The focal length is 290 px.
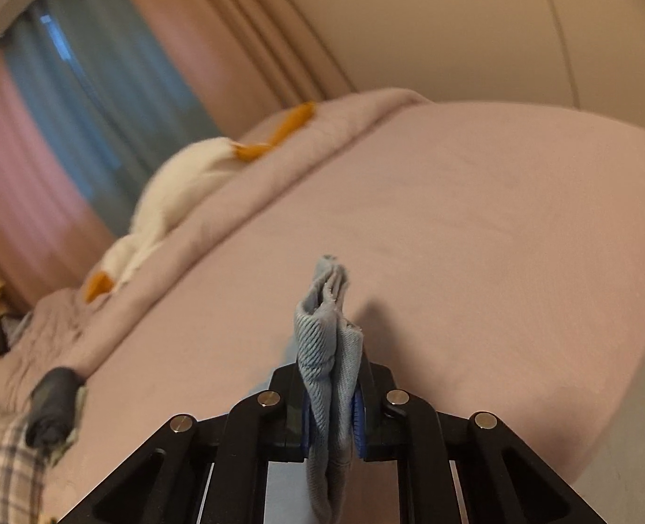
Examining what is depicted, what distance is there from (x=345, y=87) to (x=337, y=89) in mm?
49

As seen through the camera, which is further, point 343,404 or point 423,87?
point 423,87

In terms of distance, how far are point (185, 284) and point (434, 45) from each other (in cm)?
117.9

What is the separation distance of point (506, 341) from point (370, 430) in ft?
0.508

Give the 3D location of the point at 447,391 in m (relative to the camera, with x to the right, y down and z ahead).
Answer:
(0.085, 0.088, 0.171)

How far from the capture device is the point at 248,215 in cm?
64.2

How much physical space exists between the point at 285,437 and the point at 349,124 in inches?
28.50

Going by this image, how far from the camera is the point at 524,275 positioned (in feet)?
0.637

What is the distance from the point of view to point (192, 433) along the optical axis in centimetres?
6.1

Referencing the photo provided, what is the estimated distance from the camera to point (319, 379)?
85 mm

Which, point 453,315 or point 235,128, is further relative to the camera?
point 235,128

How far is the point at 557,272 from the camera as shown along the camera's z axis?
17.6 cm

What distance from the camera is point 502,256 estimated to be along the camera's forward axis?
0.720ft

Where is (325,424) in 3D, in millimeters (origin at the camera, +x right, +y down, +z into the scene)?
(1, 52, 83)

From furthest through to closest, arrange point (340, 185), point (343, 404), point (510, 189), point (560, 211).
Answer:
point (340, 185) > point (510, 189) > point (560, 211) > point (343, 404)

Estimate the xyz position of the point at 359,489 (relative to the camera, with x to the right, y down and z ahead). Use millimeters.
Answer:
(23, 151, 148)

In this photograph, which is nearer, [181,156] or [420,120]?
[420,120]

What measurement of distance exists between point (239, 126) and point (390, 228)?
4.207ft

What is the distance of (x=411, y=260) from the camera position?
28.1cm

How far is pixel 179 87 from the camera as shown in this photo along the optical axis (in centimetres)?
112.7

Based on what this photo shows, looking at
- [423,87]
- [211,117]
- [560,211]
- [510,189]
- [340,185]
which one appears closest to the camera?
[560,211]

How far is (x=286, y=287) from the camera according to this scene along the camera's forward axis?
37.1 centimetres

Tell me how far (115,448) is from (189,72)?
4.960 feet
